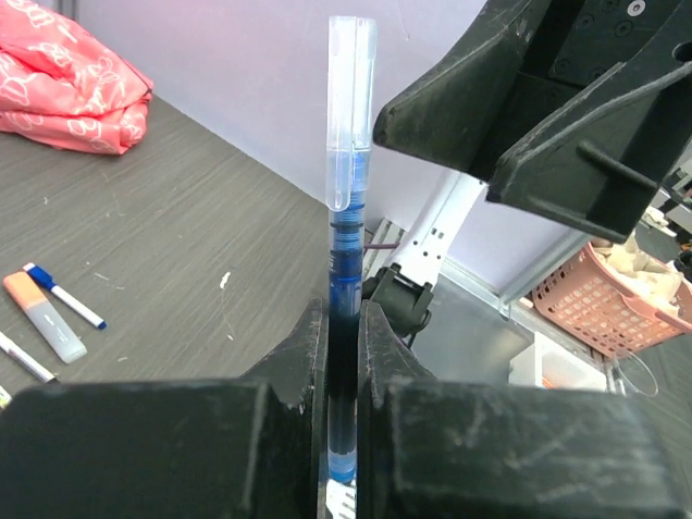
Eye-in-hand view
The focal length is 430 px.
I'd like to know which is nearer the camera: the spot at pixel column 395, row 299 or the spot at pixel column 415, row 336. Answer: the spot at pixel column 395, row 299
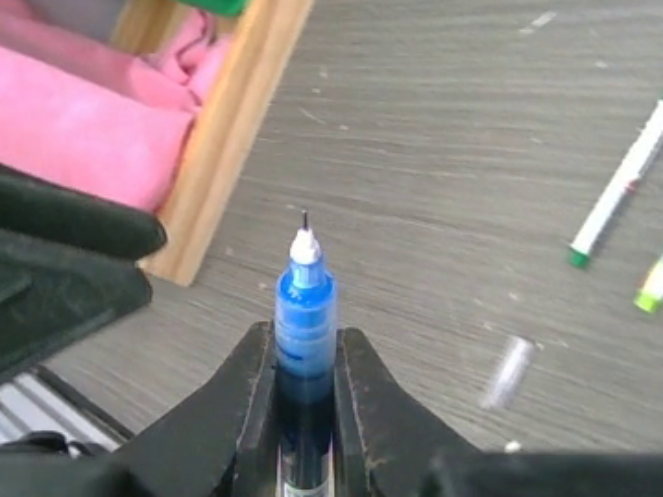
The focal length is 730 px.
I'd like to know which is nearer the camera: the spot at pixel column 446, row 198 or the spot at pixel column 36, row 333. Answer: the spot at pixel column 36, row 333
